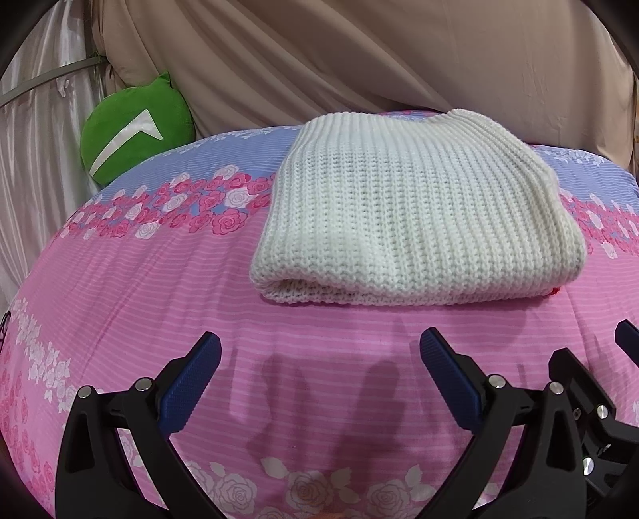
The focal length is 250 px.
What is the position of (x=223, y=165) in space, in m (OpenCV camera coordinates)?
(-0.137, -0.136, 0.318)

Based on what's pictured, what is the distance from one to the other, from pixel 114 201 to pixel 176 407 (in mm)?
475

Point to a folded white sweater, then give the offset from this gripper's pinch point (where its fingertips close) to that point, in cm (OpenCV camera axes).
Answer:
[419,215], offset (5.8, -6.0, 0.0)

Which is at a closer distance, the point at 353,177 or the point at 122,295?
the point at 353,177

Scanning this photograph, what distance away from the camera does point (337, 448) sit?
0.298 feet

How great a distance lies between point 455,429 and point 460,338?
5.3 centimetres

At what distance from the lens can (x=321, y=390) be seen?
112 millimetres

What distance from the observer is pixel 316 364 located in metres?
0.12

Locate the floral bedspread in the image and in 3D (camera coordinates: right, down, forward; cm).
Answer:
(139,287), at (-16.5, 2.6, 18.3)

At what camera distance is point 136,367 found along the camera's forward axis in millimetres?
131

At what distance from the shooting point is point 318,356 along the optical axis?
12.6cm

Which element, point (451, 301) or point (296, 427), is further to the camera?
point (451, 301)

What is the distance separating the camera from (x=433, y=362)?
9.2 centimetres

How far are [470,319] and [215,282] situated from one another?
18.0 cm

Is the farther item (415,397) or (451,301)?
(451,301)

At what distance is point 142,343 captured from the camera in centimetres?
14.5

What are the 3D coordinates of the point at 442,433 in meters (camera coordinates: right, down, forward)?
(0.060, 0.084, 0.085)

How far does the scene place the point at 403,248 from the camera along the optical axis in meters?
0.13
